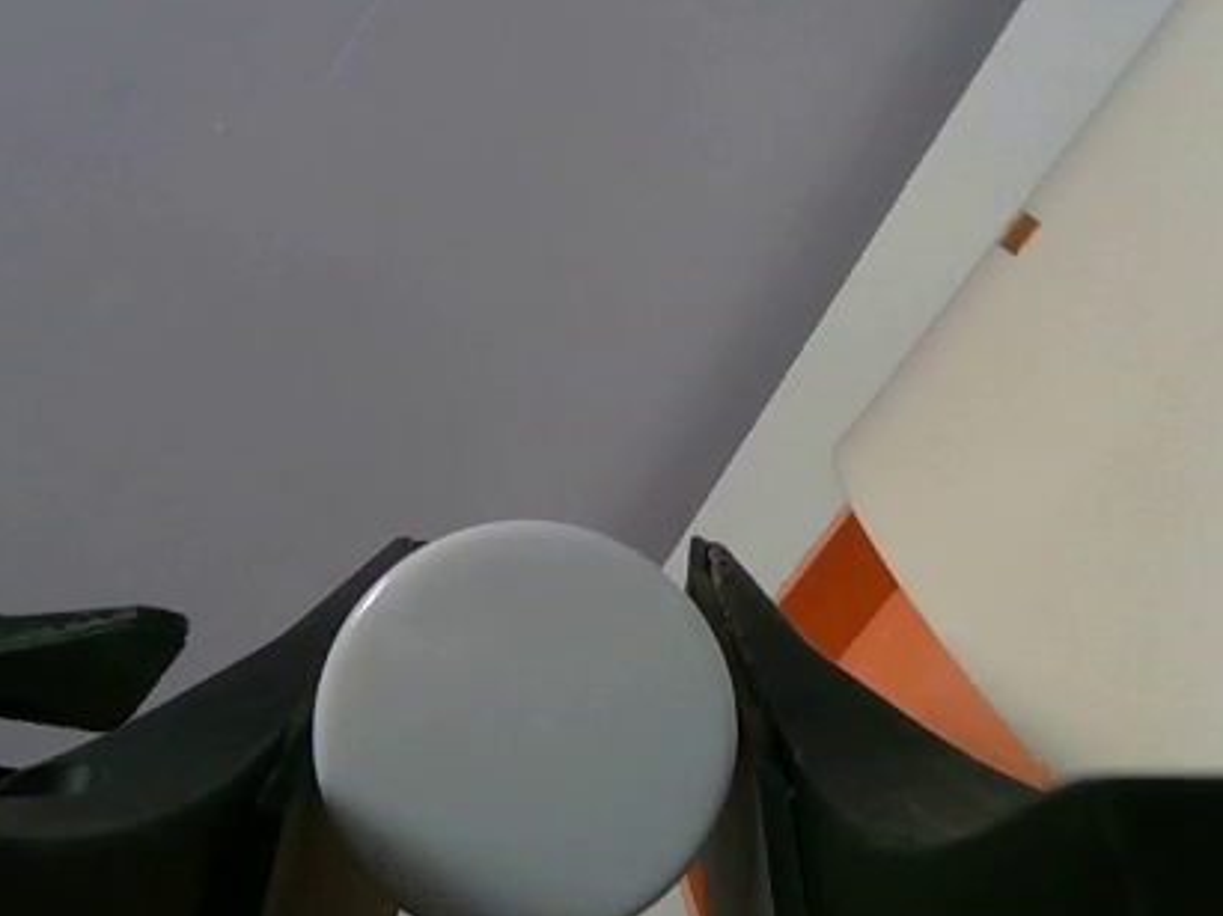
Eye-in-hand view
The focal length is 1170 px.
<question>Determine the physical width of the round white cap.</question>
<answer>Roughly 3.2 cm.</answer>
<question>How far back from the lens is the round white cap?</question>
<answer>Roughly 8.8 cm.</answer>
